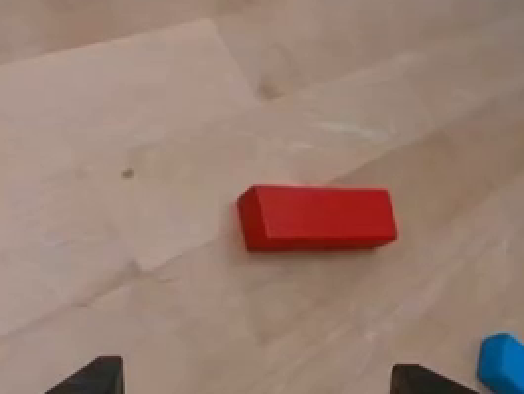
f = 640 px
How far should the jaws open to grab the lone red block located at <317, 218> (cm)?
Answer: 2.8 centimeters.
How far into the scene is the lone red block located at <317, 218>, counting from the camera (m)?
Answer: 0.275 meters.
